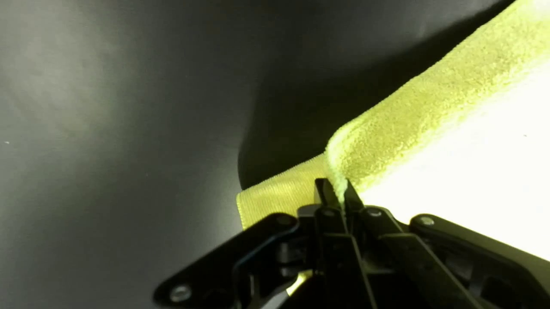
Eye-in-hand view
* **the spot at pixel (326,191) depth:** 152 mm
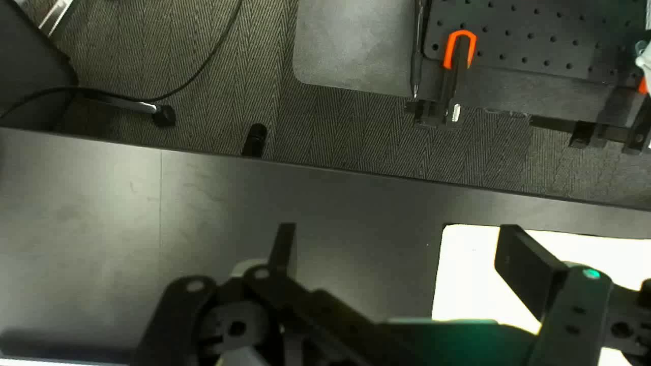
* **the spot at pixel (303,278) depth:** 535 mm
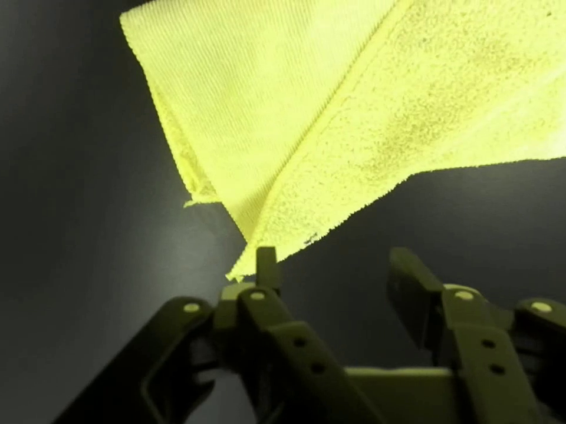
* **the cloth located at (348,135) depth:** 216 mm
